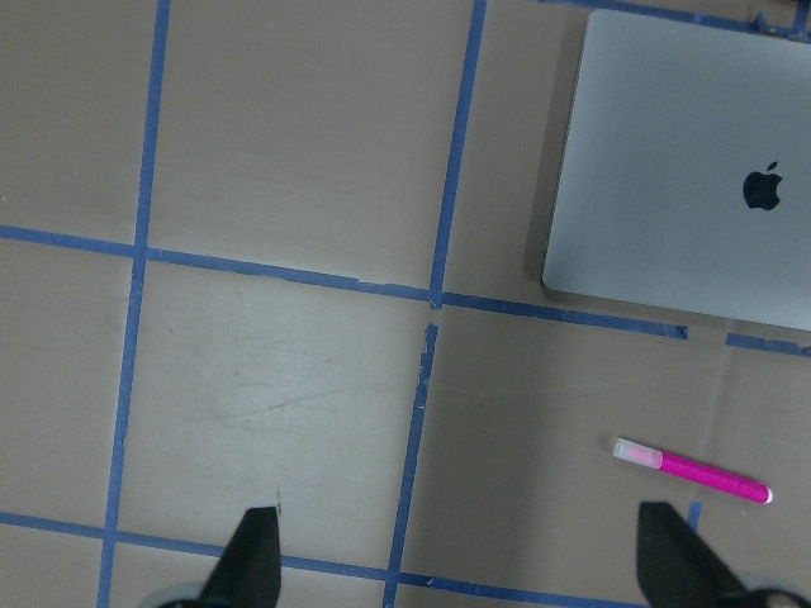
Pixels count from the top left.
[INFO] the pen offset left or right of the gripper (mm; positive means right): 196
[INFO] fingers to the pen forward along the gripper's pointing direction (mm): 309
